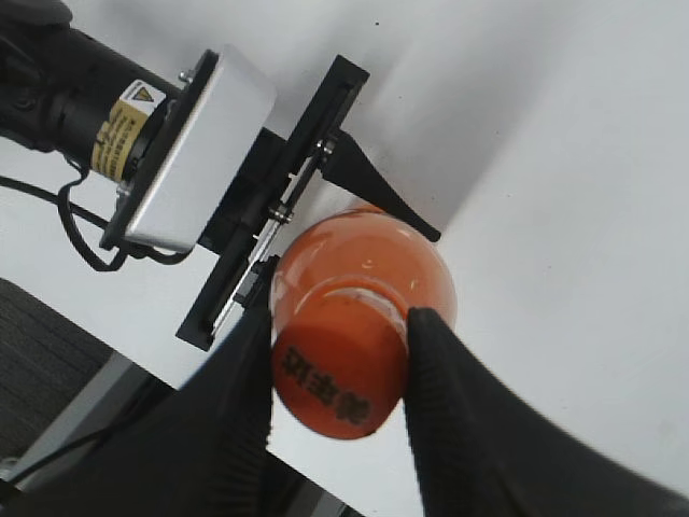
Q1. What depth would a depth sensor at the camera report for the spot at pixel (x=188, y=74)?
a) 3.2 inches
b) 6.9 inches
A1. b

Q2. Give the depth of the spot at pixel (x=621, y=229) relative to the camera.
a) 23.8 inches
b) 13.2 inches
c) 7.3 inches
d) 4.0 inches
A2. b

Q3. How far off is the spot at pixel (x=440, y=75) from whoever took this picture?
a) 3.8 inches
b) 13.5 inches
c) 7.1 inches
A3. b

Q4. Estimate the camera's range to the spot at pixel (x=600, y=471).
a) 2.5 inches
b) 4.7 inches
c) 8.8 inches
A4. a

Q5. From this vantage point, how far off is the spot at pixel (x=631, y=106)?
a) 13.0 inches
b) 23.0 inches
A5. a

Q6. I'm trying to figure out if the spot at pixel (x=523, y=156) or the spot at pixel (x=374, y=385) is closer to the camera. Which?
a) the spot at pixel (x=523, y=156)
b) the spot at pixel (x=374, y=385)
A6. b

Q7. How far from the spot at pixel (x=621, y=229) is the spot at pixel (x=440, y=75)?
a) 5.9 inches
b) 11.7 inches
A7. a

